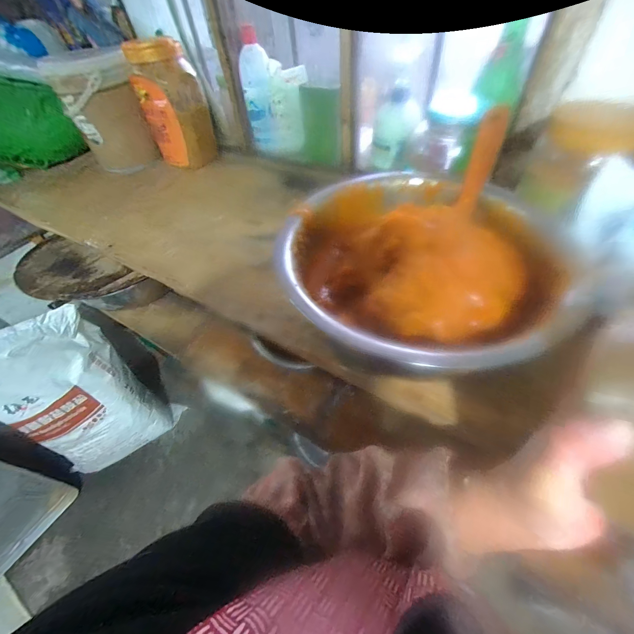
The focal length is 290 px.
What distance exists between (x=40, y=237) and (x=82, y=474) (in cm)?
96.2

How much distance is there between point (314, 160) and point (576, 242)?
1.632ft

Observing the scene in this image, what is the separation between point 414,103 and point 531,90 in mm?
172

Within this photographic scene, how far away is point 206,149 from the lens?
0.705 m

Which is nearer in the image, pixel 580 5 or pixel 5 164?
pixel 580 5

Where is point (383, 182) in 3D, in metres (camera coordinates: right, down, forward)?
(0.082, -0.165, 0.363)

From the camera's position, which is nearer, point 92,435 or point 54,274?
point 54,274

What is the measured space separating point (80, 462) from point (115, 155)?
117.7 centimetres

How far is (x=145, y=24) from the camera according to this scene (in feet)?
2.195

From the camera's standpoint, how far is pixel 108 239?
548 mm

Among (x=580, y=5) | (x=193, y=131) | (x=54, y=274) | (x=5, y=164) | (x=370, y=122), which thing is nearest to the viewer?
(x=580, y=5)

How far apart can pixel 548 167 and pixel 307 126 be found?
0.436 meters

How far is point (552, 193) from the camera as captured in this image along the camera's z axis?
356 mm

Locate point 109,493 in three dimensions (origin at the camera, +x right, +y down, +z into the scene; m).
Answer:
(-0.912, 0.774, 1.296)

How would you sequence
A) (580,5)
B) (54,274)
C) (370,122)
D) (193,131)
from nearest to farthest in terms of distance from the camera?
1. (580,5)
2. (370,122)
3. (193,131)
4. (54,274)

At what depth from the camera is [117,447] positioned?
1226 mm

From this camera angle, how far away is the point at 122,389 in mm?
1172

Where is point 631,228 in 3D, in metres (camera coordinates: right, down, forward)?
(0.328, -0.092, 0.308)

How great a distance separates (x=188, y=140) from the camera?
66.4 centimetres

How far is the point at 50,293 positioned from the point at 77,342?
10.13 inches

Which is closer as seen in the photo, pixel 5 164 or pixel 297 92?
pixel 297 92

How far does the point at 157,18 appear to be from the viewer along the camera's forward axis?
67.2 cm

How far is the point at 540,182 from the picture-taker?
36.1 cm
